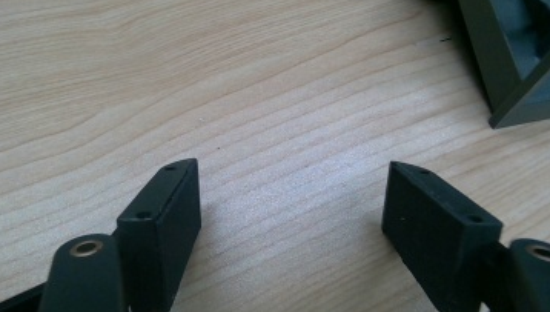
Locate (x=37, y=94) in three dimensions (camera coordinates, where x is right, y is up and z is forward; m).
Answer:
(-0.097, 0.025, 0.133)

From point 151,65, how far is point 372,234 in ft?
0.370

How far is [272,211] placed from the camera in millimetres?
112

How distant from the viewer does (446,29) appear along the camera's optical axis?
0.163 m

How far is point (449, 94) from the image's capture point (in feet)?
0.465

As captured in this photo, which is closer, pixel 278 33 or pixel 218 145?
pixel 218 145

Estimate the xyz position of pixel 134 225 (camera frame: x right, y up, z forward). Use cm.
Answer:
(-2.7, -1.3, 6.3)

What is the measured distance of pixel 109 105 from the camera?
13.2 centimetres

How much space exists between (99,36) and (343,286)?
0.488ft

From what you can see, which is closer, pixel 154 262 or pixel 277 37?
pixel 154 262

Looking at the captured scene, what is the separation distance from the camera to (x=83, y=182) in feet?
0.375

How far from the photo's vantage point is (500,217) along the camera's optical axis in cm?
11.4

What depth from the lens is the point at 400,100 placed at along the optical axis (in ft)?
0.457

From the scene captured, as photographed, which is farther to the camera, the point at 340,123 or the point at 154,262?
the point at 340,123

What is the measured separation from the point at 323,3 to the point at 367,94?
0.061 meters

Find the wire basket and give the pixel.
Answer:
(527, 54)

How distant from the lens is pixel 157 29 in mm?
156

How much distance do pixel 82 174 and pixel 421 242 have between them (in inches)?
4.35
